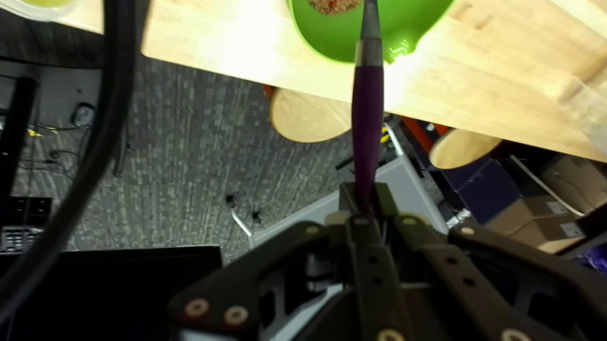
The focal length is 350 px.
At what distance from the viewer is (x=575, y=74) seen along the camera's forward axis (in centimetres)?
68.5

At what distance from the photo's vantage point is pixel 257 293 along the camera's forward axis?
92 mm

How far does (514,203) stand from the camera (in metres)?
1.592

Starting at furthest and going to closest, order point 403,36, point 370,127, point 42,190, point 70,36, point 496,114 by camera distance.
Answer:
point 42,190 > point 70,36 > point 496,114 > point 403,36 > point 370,127

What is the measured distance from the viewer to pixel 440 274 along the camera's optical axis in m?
0.092

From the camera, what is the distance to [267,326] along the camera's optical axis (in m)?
0.095

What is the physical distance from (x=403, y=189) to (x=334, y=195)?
47.3cm

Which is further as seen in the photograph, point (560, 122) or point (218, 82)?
point (218, 82)

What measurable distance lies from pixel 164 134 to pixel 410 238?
1.828 m

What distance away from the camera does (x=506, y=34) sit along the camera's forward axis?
54.6 cm

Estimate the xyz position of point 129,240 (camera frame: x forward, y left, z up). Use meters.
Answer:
(2.498, 1.244, -0.504)

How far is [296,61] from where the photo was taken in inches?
18.89

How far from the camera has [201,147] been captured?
1932 mm

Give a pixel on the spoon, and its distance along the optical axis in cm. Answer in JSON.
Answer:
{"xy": [368, 123], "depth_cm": 15.7}

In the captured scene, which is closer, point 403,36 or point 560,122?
point 403,36

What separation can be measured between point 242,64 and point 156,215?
2.115 meters

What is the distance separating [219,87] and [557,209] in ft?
5.391

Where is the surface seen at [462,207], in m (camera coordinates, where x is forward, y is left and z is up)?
(2.436, -1.106, -0.256)
